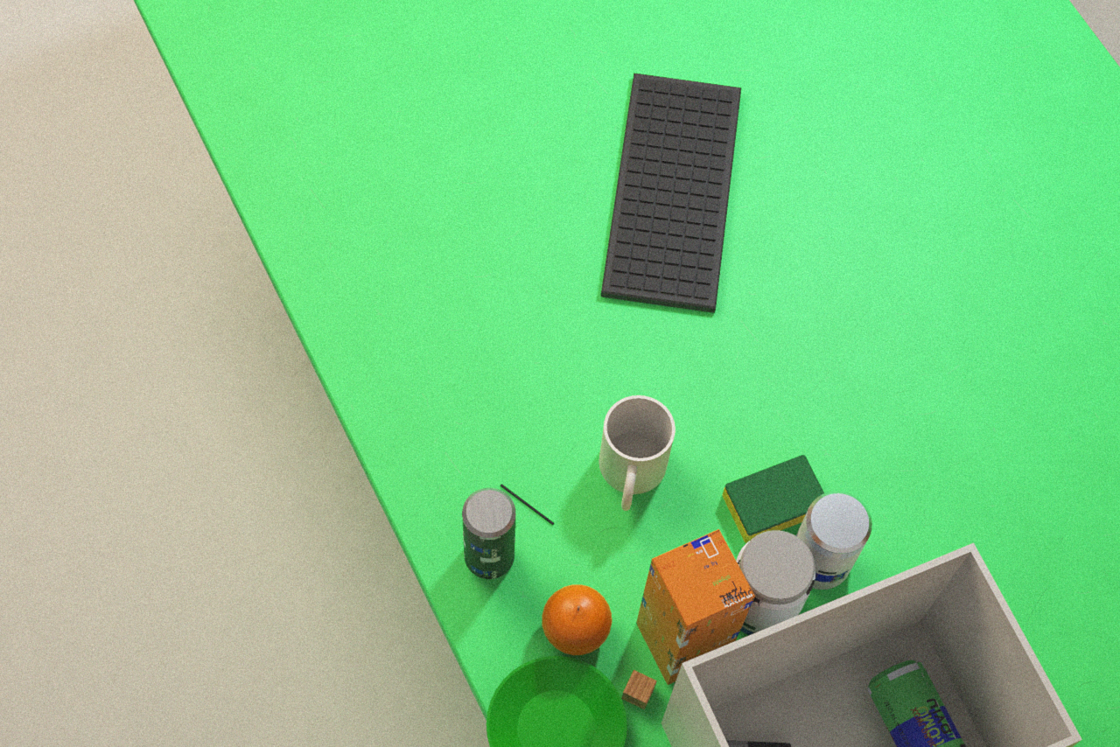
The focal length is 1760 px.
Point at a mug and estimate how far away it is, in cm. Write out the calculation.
Position in the image: (636, 438)
Endpoints: (621, 508), (646, 397)
Size in the image = sqrt((646 - 621)^2 + (508 - 397)^2) = 114 px
Real size ≈ 12.0 cm
Distance = focal length * real size / size in the image = 1760 * 12.0 / 114 = 185.3 cm
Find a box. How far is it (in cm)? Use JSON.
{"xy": [692, 603], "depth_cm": 162.3}
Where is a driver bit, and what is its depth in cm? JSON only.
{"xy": [527, 504], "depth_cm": 187.2}
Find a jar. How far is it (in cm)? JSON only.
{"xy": [775, 578], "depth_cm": 172.0}
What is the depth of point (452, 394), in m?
1.927
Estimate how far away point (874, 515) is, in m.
1.883
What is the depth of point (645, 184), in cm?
203.0
